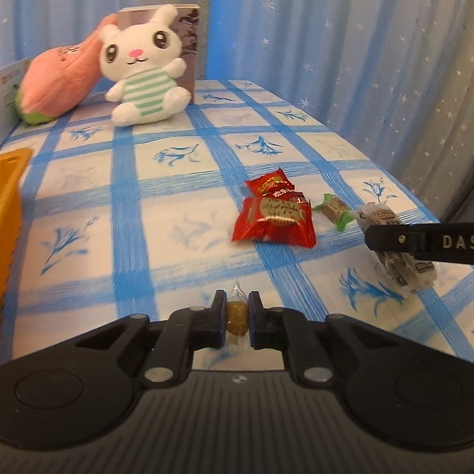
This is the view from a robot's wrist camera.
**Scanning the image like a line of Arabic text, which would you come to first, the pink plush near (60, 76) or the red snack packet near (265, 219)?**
the red snack packet

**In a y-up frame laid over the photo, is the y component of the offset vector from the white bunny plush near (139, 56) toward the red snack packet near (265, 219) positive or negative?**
negative

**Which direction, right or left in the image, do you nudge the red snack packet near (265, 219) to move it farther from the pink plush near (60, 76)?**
right

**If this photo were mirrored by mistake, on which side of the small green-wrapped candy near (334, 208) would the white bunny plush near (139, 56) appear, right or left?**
right

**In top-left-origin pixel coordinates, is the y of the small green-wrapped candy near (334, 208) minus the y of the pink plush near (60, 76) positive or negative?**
positive

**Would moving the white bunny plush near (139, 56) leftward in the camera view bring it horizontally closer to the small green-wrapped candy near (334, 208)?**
no

